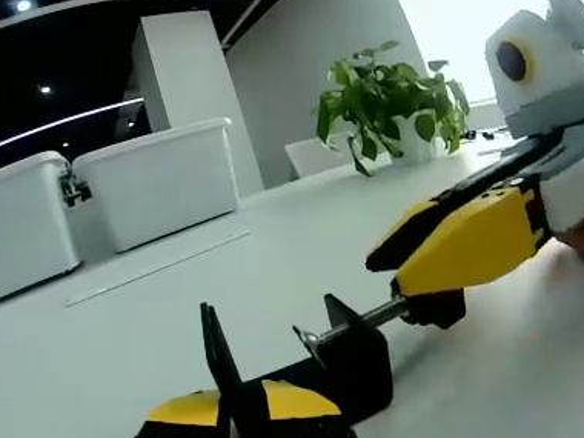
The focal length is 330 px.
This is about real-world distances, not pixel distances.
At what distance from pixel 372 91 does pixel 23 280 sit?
0.921 m

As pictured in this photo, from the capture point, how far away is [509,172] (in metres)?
0.145

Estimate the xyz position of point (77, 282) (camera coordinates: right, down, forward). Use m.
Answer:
(-0.394, 0.116, 0.500)

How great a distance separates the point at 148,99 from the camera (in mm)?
3093

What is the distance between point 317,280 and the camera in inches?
10.20

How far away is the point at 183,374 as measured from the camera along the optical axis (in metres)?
0.164

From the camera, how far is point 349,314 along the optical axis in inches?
4.58

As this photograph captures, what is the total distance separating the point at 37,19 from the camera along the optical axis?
6.516 feet

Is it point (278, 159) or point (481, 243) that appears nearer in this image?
point (481, 243)

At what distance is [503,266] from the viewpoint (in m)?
0.094

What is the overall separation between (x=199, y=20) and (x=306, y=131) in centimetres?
176.2

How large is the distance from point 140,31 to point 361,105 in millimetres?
3133

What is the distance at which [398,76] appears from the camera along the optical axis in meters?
0.709

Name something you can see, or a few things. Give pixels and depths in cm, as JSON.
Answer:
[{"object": "black clamp fixture", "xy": [352, 363], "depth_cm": 10.7}, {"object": "black knob", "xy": [435, 311], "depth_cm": 11.9}, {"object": "potted plant", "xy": [391, 102], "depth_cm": 71.7}, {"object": "white desk", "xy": [20, 394], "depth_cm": 14.9}]

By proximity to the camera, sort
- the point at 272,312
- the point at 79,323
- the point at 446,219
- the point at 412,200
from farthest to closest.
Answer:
1. the point at 412,200
2. the point at 79,323
3. the point at 272,312
4. the point at 446,219

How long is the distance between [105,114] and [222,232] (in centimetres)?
525.6

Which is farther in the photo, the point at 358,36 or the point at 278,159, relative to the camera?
the point at 278,159

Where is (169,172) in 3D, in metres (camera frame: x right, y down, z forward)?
(-0.287, -0.111, 0.727)
